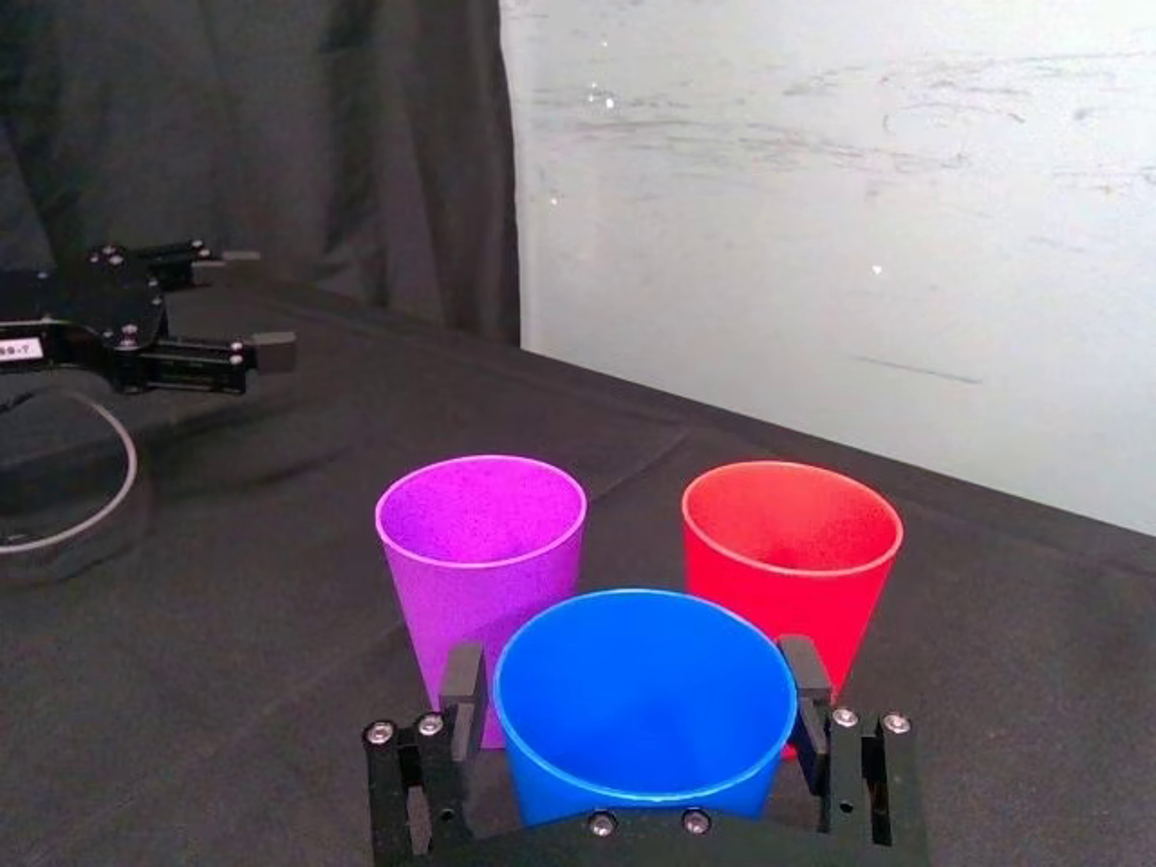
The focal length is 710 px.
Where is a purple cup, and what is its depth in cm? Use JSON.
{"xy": [479, 531], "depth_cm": 25.3}
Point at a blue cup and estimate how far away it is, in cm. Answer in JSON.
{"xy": [640, 696], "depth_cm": 18.2}
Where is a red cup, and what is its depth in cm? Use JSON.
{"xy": [792, 542], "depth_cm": 24.9}
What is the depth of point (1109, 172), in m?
0.53
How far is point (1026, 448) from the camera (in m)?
0.64
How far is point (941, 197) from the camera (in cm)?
61.1
